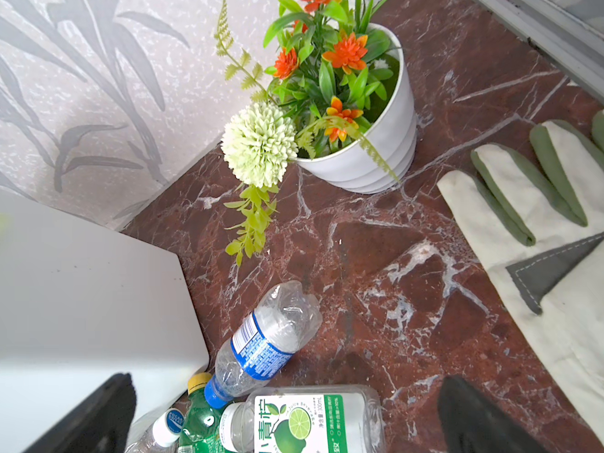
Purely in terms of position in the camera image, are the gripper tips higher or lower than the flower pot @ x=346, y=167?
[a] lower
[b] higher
a

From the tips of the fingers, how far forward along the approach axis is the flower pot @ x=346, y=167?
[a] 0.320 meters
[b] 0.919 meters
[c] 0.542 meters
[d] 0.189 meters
d

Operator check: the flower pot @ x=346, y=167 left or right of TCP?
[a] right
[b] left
a

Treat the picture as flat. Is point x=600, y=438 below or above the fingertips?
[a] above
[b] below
b

